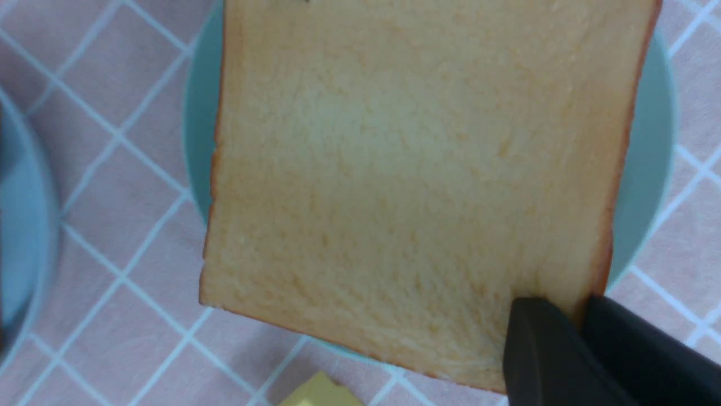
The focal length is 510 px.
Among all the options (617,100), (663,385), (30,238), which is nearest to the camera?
(663,385)

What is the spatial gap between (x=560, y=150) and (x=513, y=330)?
45 millimetres

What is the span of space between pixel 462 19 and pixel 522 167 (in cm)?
4.0

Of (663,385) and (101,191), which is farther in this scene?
(101,191)

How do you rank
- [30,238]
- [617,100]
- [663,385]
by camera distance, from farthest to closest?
[30,238] > [617,100] > [663,385]

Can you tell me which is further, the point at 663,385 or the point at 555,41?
the point at 555,41

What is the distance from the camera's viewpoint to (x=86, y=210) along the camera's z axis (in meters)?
0.238

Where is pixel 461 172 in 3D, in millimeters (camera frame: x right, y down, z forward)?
(25, -9, 129)

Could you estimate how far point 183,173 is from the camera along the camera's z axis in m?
0.236

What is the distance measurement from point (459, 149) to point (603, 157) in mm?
34

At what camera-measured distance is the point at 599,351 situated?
100 millimetres

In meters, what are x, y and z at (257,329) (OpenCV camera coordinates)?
(-0.048, 0.054, 0.229)

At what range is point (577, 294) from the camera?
0.122 meters

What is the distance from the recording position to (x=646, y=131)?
0.694ft

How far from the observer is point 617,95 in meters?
0.120

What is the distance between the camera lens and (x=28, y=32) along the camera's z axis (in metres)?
0.246

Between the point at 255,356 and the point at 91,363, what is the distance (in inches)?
3.02

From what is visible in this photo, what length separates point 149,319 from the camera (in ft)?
0.766

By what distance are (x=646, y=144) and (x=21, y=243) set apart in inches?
10.71

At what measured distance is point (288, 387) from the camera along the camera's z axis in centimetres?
22.7

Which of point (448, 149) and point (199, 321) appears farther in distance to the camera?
point (199, 321)

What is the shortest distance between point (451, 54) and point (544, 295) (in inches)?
2.51

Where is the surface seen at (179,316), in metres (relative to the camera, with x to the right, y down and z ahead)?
(-0.084, 0.049, 0.232)
